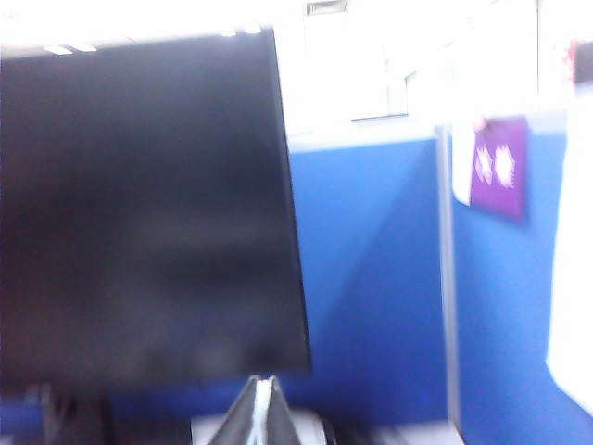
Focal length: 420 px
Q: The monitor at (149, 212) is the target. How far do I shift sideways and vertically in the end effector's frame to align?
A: It's 15.9 cm to the left and 14.5 cm down in the gripper's frame.
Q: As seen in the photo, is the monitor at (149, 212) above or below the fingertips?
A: In the photo, the monitor at (149, 212) is above the fingertips.
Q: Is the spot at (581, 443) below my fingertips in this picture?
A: Yes.
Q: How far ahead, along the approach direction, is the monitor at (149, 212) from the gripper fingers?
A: 32.1 cm or so.
